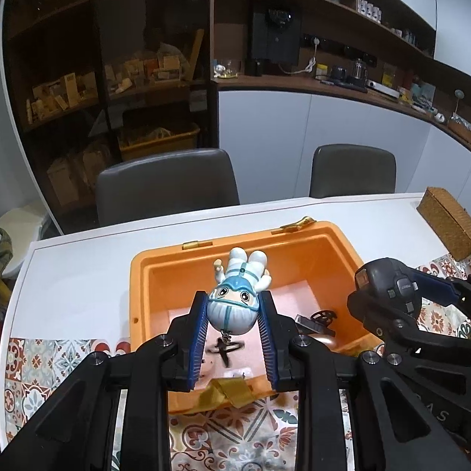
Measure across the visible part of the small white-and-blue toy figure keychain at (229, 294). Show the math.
Physical span ≈ 2.4 cm
Endpoints: (211, 292), (258, 299)
Span in the image = √((258 - 211)² + (299 - 292)²) = 48 px
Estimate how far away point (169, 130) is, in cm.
92.9
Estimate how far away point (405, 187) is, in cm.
139.4
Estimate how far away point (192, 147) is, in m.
0.952
